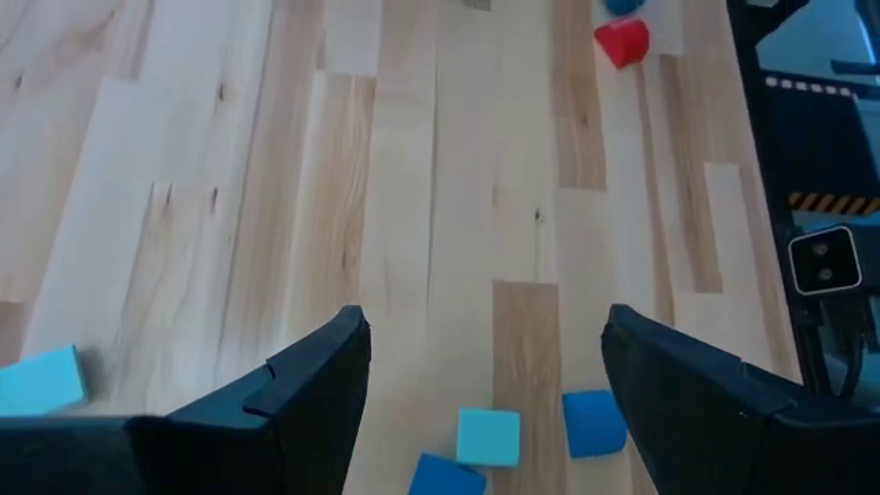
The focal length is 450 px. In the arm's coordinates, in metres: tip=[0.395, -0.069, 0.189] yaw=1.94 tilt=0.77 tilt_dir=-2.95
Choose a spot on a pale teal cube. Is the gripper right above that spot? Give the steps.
Pale teal cube: at (488, 435)
Going straight down, the gripper lands at: (415, 397)
Error right in the image ≈ 0.040 m
Error up in the image ≈ -0.021 m
Image right, in the arm's axes = (cos(yaw), sin(yaw)) = (cos(1.94), sin(1.94)) = (-0.361, 0.933)
Image up, in the arm's axes = (-sin(yaw), cos(yaw)) = (-0.933, -0.361)
Move = error right × image right + error up × image up = 0.040 × (-0.361, 0.933) + (-0.021) × (-0.933, -0.361) = (0.005, 0.045) m
Target = tip + move = (0.395, -0.069) + (0.005, 0.045) = (0.400, -0.024) m
Length of the move = √(0.005² + 0.045²) = 0.045 m
Lined up (within 0.02 m)? 0.045 ≥ 0.02, so no
